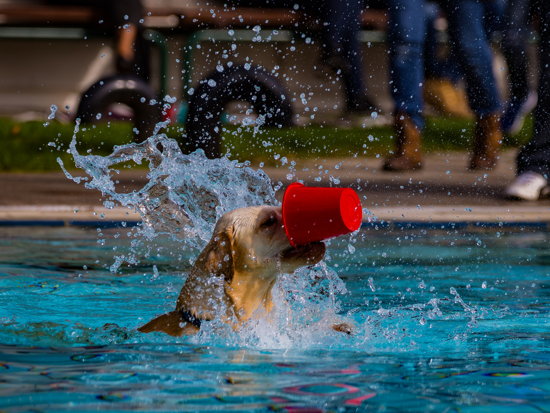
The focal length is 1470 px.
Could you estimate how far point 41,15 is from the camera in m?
22.6

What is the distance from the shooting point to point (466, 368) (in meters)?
5.68

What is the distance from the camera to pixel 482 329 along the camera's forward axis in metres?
7.27

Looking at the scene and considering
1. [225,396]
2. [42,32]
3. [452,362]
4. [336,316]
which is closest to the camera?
[225,396]

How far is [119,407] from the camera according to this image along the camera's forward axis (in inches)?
180

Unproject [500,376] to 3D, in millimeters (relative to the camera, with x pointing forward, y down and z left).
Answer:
(5473, 630, -837)

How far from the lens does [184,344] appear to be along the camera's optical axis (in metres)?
6.20

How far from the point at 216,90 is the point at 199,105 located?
400 millimetres

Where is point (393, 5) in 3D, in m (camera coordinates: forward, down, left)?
(15.45, -2.11, -1.25)

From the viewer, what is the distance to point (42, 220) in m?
12.6

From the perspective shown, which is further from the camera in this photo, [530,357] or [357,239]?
[357,239]

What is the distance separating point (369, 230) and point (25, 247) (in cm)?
305

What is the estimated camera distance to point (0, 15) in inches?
902

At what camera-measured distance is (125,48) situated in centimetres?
2034

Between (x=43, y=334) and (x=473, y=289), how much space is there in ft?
11.4

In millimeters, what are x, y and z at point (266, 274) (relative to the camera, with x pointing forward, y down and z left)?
(6687, 310, 37)

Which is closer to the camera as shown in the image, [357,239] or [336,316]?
[336,316]

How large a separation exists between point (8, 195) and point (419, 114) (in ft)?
14.9

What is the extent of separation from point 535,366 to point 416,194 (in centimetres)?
869

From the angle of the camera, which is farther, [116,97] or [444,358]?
[116,97]

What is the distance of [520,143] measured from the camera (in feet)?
69.7

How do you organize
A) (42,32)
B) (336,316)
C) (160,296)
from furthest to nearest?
(42,32) > (160,296) > (336,316)

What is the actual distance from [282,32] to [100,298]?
51.3 feet
